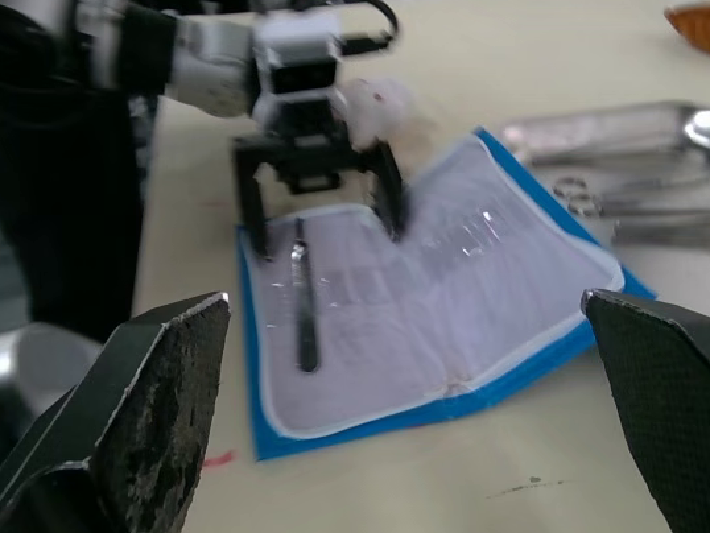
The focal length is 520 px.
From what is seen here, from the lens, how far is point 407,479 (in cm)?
22.2

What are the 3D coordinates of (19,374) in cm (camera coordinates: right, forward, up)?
(-25.4, 39.2, -8.1)

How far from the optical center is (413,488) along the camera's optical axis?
0.219 m

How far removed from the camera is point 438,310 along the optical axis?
282 millimetres

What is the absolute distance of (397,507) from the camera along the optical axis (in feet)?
0.702

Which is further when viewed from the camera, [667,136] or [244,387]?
[667,136]

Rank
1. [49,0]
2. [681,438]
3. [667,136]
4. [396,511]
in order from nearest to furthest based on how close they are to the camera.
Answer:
[681,438], [396,511], [49,0], [667,136]

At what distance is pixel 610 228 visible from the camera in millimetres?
343

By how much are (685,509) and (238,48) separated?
15.20 inches

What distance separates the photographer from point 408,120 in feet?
1.457

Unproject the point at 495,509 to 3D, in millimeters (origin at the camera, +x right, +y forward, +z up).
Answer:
(58, 213, -101)

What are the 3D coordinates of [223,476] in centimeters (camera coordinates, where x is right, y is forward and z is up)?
(-5.6, 22.3, -9.1)

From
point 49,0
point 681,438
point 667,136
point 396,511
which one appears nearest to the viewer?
point 681,438

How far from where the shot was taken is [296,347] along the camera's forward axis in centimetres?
26.9

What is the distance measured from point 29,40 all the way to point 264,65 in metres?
0.149

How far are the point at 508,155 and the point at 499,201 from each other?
0.030 metres

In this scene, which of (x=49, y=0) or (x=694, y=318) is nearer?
(x=694, y=318)

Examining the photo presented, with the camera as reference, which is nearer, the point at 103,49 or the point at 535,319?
the point at 535,319

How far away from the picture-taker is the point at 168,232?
1.152 ft

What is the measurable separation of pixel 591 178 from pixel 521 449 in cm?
24.3

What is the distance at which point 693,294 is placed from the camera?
298 millimetres

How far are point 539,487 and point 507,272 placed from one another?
11.0cm

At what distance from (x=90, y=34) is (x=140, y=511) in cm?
37.4
